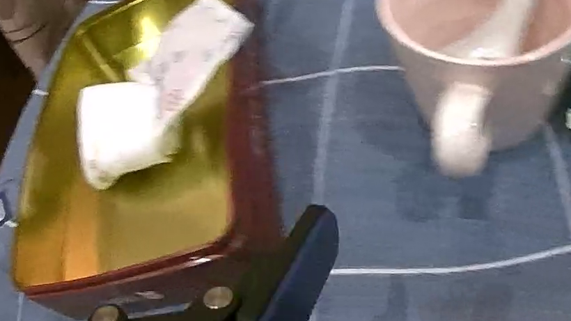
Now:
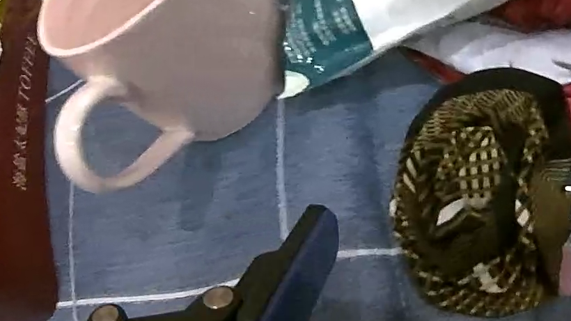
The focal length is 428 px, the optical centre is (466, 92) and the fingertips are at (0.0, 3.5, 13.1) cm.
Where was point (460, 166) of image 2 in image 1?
out of view
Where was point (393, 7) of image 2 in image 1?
out of view
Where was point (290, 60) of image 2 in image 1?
out of view
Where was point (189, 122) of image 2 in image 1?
[492, 135]
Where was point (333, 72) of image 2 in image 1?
out of view
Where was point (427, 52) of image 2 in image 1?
out of view
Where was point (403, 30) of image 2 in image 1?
out of view
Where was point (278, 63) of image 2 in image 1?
[556, 101]
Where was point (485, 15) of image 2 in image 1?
out of view
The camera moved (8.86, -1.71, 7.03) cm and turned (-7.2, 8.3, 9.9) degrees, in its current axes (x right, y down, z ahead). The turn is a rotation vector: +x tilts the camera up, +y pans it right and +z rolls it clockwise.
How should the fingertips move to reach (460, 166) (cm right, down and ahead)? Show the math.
In image 1: out of view, so can't triangulate
Depth: about 12.5 cm
Right of the camera = (x - centre x) * depth / focal length = (460 - 466) * 12.5 / 428 = -0.2 cm
Down from the camera = (y - centre y) * depth / focal length = (166 - 92) * 12.5 / 428 = 2.2 cm
From the fingertips = (right, down, depth) - fingertips = (-0.2, 2.2, 12.5) - (0.0, 3.5, 13.1) = (-0.2, -1.3, -0.6) cm
Is that point where the fingertips would close? maybe
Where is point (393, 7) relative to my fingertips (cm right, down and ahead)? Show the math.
In image 1: out of view, so can't triangulate
Depth: about 13.9 cm
Right of the camera = (x - centre x) * depth / focal length = (393 - 466) * 13.9 / 428 = -2.4 cm
Down from the camera = (y - centre y) * depth / focal length = (7 - 92) * 13.9 / 428 = -2.8 cm
From the fingertips = (right, down, depth) - fingertips = (-2.4, -2.8, 13.9) - (0.0, 3.5, 13.1) = (-2.4, -6.3, 0.8) cm
Is that point where the fingertips would close? no
